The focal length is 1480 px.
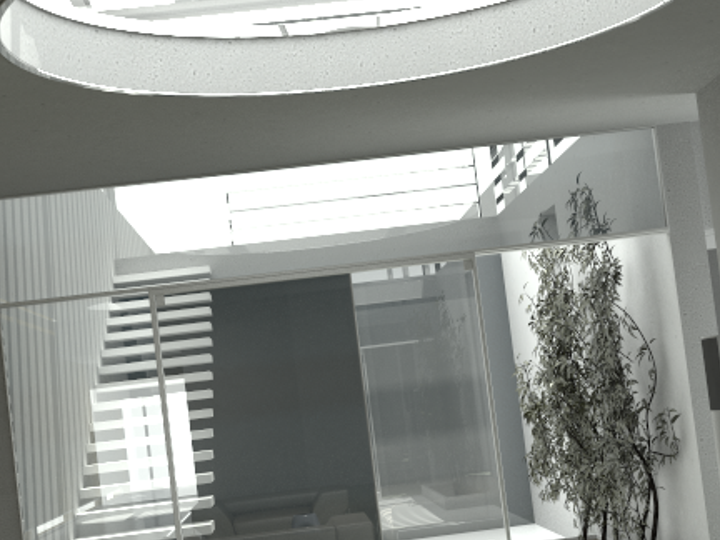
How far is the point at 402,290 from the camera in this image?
808 centimetres

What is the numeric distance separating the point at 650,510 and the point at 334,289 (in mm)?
2781

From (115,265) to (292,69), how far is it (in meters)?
2.21

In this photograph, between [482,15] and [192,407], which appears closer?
[482,15]

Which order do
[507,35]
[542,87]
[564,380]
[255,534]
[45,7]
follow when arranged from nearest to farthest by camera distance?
[45,7] → [507,35] → [542,87] → [255,534] → [564,380]

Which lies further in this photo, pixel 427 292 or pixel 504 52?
pixel 427 292

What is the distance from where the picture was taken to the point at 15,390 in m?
7.97

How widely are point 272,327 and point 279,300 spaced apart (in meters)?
0.15

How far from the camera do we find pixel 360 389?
26.3 ft

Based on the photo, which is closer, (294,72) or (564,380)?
(294,72)

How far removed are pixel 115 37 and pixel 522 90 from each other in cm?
198

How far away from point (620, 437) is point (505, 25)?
3.68 meters

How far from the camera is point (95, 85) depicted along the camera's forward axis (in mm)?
5747

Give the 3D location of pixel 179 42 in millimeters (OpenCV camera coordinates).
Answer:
(-740, -929, 6100)

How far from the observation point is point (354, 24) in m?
6.33

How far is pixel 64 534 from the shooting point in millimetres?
7913

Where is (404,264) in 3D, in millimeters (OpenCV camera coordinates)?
(242, -30, 8074)

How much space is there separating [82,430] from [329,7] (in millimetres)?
3037

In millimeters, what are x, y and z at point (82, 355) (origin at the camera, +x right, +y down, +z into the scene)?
(-1502, 466, 8011)

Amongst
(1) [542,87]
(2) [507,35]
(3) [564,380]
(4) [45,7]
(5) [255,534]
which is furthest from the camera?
(3) [564,380]

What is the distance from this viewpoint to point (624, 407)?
8.29m

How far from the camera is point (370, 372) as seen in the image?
8.04 m

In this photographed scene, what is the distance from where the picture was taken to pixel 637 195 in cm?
824
